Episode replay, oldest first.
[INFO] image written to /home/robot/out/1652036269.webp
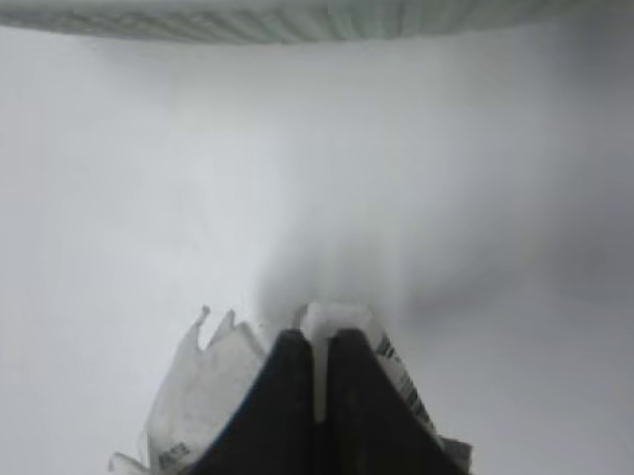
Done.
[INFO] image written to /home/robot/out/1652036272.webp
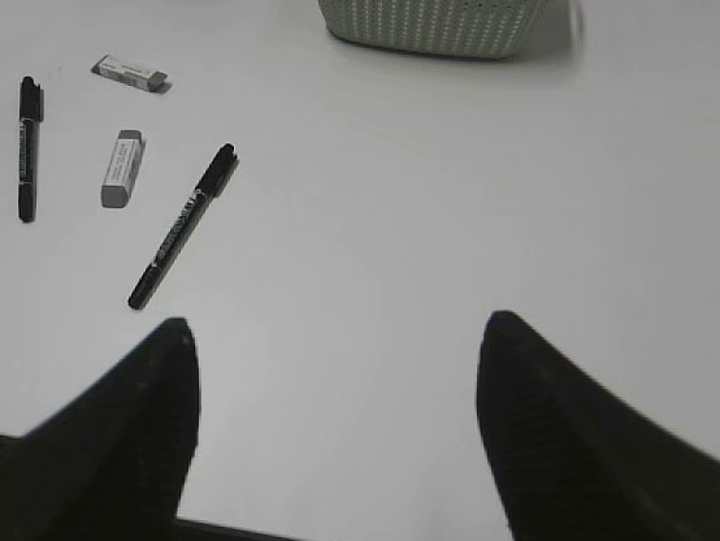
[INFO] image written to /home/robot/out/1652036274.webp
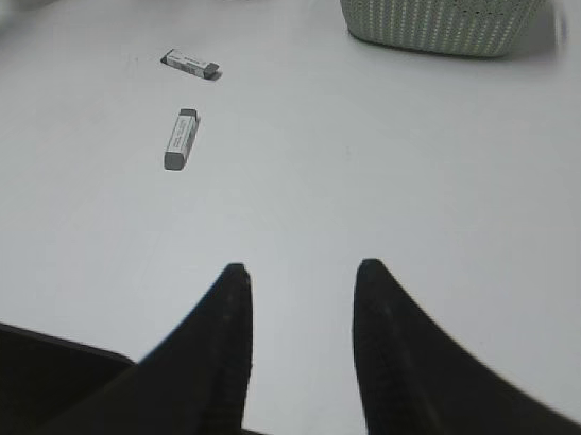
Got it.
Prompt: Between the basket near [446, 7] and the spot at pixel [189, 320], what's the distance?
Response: 44.8 cm.

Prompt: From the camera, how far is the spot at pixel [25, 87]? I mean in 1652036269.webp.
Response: 18.8 cm.

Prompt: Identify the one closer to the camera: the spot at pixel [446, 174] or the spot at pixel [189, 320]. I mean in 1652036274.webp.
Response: The spot at pixel [189, 320].

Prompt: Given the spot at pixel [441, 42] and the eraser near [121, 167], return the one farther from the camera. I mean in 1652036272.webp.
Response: The spot at pixel [441, 42].

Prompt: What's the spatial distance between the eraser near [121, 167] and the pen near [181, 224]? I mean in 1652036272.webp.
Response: 6.4 cm.

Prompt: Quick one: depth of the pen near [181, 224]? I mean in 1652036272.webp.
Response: 39.9 cm.

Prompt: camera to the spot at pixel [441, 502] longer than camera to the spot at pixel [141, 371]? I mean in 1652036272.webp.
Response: Yes.

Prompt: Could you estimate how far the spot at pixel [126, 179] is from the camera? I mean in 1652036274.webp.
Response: 43.1 cm.

